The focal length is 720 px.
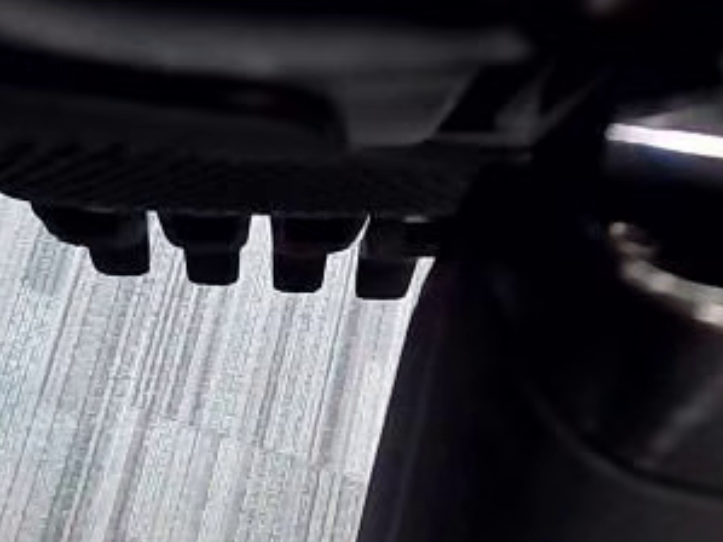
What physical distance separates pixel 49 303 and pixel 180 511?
0.664ft

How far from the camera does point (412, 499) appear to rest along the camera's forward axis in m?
0.065

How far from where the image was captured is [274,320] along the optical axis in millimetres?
661

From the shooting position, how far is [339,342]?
27.33 inches

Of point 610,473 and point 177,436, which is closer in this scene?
point 610,473

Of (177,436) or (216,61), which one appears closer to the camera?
(216,61)

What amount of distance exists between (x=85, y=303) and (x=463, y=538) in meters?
0.567

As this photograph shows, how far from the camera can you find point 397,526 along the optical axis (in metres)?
0.067

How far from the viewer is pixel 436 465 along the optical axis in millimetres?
62

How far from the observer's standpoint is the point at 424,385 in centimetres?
6.6

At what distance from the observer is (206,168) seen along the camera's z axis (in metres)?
0.069

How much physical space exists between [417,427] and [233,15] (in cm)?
3.8

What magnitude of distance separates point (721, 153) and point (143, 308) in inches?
22.98

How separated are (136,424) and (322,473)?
18.1 centimetres

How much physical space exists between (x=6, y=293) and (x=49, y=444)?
124 mm

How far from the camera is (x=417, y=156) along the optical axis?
0.213ft

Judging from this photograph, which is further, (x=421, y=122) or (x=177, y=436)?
(x=177, y=436)

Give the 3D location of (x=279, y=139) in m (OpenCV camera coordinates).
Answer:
(-0.007, -0.011, 0.060)

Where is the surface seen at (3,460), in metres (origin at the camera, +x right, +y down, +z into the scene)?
(-0.274, 0.143, 0.509)

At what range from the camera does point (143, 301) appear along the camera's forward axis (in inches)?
23.66

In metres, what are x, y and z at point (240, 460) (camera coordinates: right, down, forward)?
(-0.107, 0.167, 0.610)
